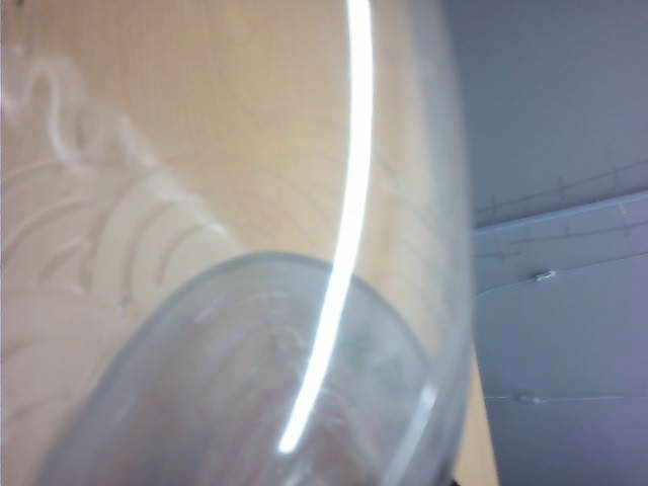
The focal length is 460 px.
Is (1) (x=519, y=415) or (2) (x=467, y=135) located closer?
(1) (x=519, y=415)

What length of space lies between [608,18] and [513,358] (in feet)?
4.068

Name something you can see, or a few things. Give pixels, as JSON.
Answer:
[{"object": "bottle wall", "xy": [252, 304]}]

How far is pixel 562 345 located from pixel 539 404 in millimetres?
225

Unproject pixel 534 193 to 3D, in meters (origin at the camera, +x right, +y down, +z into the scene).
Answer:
(0.755, -0.176, 1.709)

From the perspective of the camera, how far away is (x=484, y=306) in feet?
5.807

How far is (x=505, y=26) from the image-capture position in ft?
5.865

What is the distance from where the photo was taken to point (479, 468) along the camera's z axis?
51.7 centimetres

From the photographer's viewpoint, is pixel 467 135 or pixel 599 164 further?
pixel 467 135

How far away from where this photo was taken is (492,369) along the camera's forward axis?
1.730 metres

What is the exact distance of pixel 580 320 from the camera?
5.230ft

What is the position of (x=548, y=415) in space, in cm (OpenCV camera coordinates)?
(76.3, 60.8, 161.7)

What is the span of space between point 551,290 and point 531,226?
24.1cm

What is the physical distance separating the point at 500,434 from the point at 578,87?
4.206 feet

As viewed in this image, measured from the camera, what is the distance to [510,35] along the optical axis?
5.827 feet

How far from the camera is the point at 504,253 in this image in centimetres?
174.8

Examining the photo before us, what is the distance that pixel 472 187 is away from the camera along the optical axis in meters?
1.835
